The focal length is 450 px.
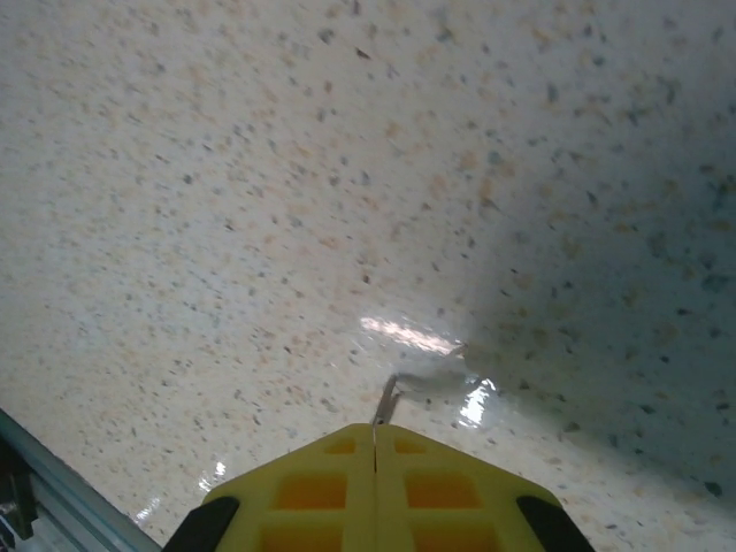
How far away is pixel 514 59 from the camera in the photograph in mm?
87

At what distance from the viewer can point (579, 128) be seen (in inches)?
3.28

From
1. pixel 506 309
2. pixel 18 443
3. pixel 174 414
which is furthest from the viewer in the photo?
pixel 18 443

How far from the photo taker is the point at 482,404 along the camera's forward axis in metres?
0.107

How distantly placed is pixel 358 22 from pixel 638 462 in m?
0.113

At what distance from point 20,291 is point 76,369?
6.7 cm

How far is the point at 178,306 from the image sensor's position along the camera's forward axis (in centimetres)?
17.1

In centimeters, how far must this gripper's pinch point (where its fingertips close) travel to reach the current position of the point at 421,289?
3.8

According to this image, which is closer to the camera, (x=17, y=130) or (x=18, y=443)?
(x=17, y=130)

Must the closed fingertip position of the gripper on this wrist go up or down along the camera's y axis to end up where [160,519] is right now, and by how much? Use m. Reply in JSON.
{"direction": "down", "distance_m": 0.084}

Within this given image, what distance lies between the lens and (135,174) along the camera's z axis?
16.9cm

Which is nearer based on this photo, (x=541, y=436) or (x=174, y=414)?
(x=541, y=436)

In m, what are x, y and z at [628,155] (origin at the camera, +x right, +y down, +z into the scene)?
(0.046, -0.022, 0.080)

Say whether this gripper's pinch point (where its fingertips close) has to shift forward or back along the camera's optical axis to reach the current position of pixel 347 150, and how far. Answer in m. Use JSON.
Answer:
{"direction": "forward", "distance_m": 0.020}

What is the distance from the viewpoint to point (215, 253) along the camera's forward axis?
0.497 feet

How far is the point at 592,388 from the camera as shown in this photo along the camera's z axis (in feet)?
0.303

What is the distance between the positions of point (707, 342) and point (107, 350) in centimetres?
23.0

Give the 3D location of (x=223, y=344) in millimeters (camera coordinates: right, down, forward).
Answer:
(-52, 23, 160)

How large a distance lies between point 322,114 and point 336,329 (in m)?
0.058

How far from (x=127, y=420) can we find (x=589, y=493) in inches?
8.15

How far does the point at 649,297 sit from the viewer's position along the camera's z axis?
0.272ft

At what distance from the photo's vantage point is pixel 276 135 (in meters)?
0.125

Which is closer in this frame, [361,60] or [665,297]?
[665,297]

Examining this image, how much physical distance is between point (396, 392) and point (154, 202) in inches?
4.47

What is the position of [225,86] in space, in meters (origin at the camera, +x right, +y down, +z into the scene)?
(-0.042, -0.057, 0.132)

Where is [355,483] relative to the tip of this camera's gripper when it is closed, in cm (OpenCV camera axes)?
(-0.3, -0.4, -2.6)

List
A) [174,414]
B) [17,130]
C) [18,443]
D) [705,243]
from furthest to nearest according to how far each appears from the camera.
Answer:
[18,443] → [17,130] → [174,414] → [705,243]
